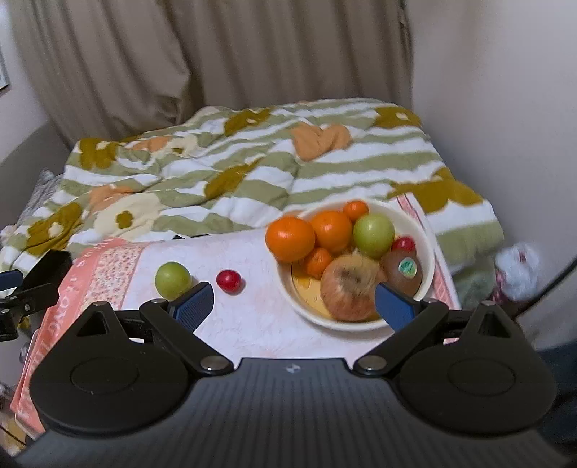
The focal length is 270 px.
the brownish apple depth from viewpoint: 255 millimetres
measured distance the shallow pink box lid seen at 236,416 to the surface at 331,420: no shallow pink box lid in this image
white bowl pixel: 427,252
the surface at 221,145 depth value: 1020 millimetres
